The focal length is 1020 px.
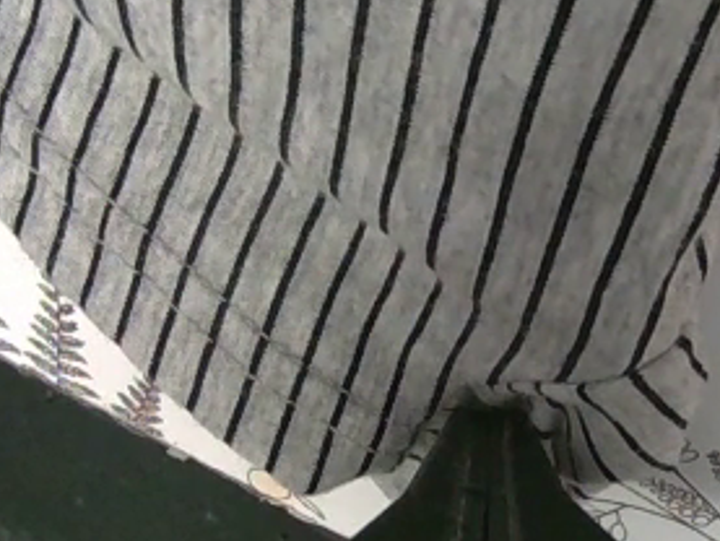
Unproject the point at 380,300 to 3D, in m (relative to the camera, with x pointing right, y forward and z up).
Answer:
(0.003, 0.136, -0.004)

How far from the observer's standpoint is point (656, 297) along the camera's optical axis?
116 mm

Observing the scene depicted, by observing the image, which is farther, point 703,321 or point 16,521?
point 16,521

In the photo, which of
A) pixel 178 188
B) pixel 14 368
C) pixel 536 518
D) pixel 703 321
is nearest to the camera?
pixel 536 518

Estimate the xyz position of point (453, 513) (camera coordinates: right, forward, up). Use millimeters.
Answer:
(9, 101, -24)

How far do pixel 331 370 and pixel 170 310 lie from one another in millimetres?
29

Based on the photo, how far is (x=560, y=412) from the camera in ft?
0.424

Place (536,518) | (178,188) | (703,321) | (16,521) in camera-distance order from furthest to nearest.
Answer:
(16,521)
(178,188)
(703,321)
(536,518)

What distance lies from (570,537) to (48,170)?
9.9 cm

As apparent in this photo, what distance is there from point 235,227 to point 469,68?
0.152 ft

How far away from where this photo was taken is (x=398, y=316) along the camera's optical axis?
0.443 ft

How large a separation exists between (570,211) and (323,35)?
0.034 m

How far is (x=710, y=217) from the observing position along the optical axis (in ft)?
0.361

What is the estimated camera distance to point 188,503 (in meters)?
0.201

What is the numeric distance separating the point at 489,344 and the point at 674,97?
0.133ft

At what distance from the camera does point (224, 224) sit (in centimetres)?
14.4

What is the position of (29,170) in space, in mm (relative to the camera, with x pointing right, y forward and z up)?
(-48, 159, 15)

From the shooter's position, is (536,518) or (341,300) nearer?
(536,518)

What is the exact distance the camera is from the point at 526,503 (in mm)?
102

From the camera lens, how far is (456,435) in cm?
12.8

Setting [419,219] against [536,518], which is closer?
[536,518]

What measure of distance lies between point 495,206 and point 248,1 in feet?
0.121

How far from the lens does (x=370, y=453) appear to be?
0.502 ft
